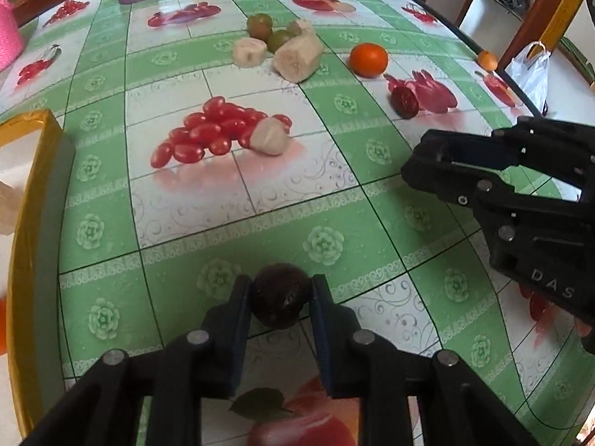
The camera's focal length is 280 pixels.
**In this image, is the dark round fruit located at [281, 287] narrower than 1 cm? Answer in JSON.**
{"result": false}

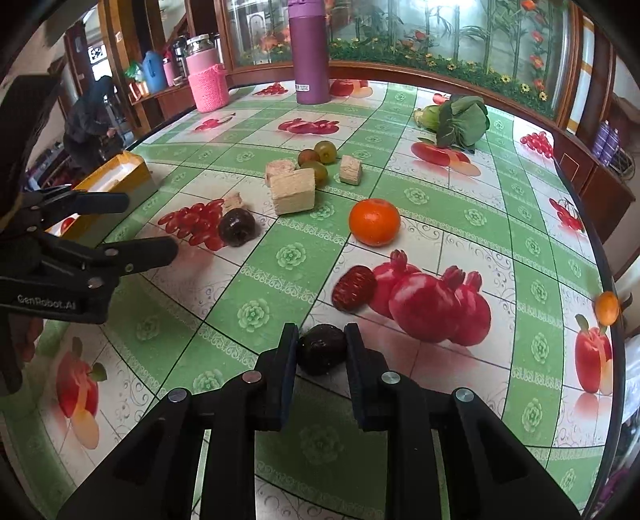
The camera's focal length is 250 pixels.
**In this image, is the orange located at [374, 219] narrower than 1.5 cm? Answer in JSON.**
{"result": false}

